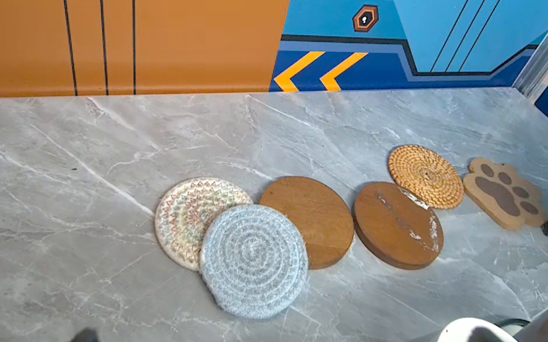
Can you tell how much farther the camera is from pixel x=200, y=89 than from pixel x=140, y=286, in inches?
8.5 inches.
